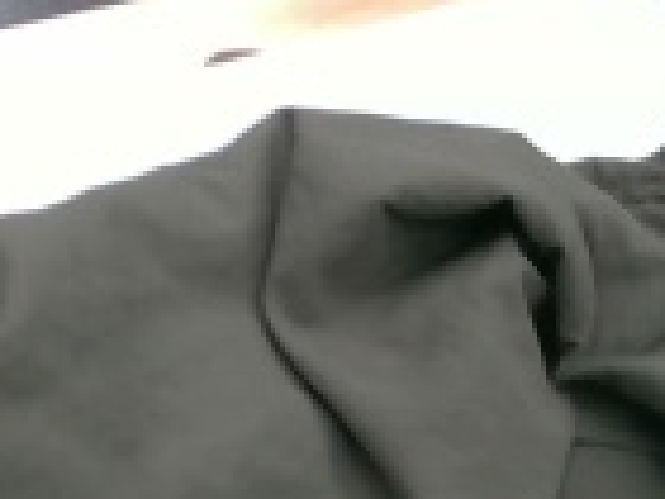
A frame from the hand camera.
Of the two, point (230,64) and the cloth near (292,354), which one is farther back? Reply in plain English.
For point (230,64) versus the cloth near (292,354), the deeper object is point (230,64).
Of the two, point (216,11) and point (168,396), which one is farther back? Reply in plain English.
For point (216,11) versus point (168,396), the deeper object is point (216,11).
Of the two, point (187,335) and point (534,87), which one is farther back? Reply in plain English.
For point (187,335) versus point (534,87), the deeper object is point (534,87).
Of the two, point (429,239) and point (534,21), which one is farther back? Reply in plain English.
For point (429,239) versus point (534,21), the deeper object is point (534,21).
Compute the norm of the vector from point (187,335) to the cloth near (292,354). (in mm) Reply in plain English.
The segment joining point (187,335) and the cloth near (292,354) has a length of 30 mm.
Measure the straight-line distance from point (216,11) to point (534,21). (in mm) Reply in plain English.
Point (534,21) lies at a distance from point (216,11) of about 170 mm.
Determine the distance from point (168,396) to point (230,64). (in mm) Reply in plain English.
The distance of point (168,396) from point (230,64) is about 283 mm.
